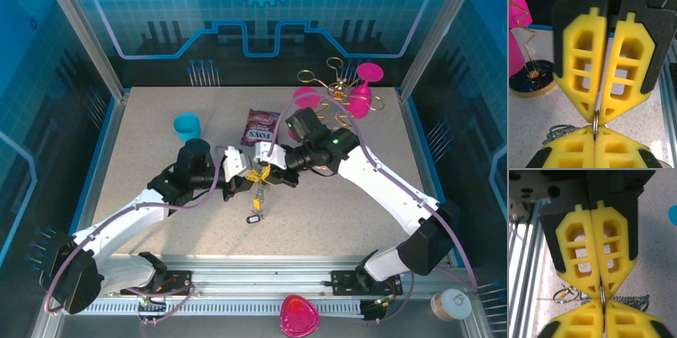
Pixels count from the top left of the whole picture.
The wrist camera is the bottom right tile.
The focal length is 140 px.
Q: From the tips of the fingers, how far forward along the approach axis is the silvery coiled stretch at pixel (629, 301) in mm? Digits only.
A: 160
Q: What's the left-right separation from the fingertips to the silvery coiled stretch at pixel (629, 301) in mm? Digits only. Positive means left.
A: -59
